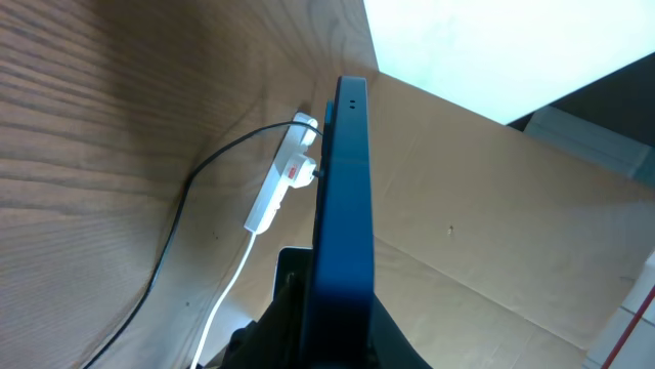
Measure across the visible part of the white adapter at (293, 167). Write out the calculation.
Real span ≈ 18.5 cm
Opposite edges: (265, 230), (311, 130)
Span in pixels = √((311 - 265)² + (230 - 130)²) = 110 px
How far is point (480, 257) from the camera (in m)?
0.848
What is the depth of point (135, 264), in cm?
31.9
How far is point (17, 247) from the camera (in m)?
0.202
